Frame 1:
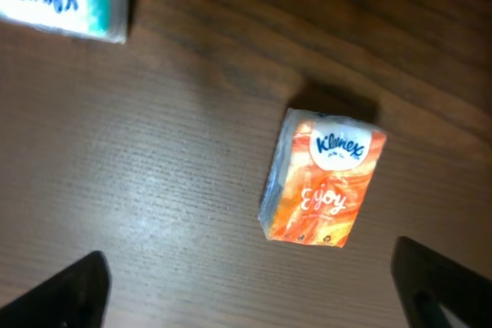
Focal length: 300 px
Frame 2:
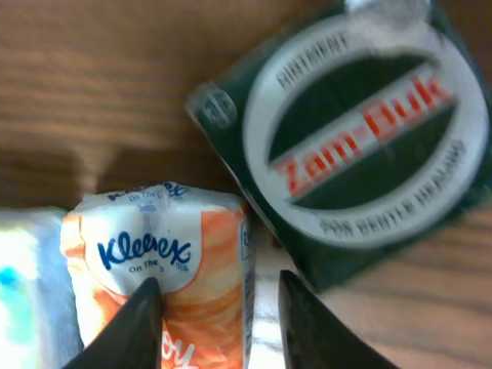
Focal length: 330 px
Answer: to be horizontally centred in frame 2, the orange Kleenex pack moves right.
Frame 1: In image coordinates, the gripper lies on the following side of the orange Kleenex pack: left.
